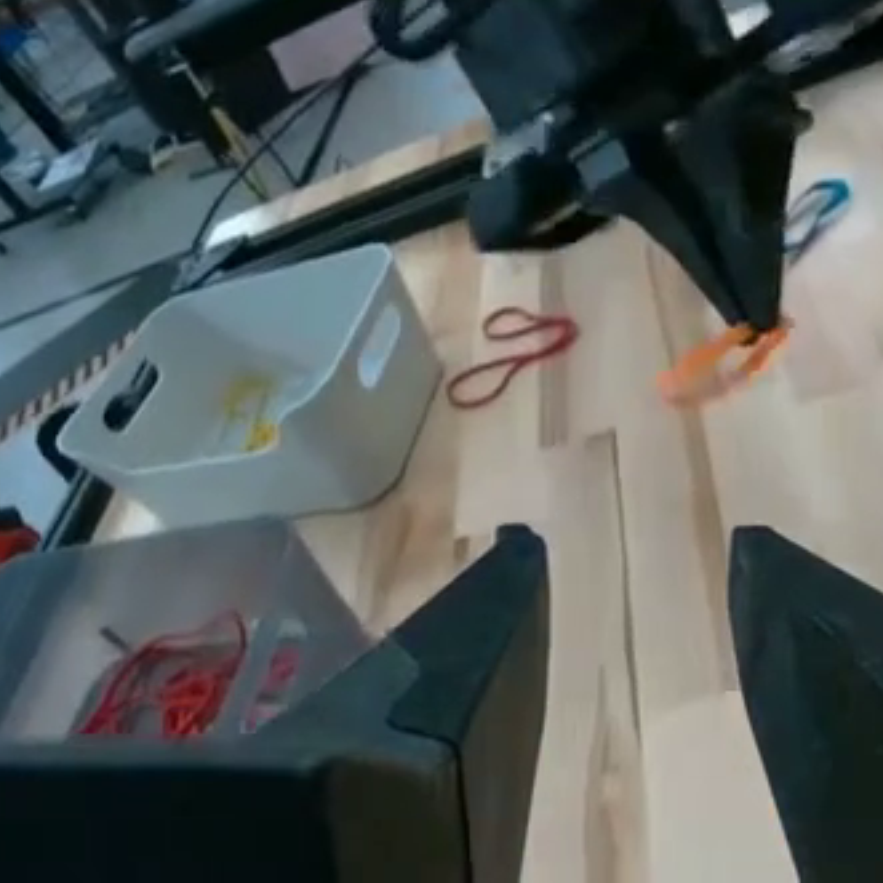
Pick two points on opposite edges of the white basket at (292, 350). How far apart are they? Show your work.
True span ≈ 21.9 cm
Opposite edges: (67, 453), (436, 357)
Span in pixels = sqrt((436 - 67)^2 + (453 - 357)^2) = 381 px
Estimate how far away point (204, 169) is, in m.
4.055
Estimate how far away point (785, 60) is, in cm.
28.8
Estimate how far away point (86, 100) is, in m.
4.886
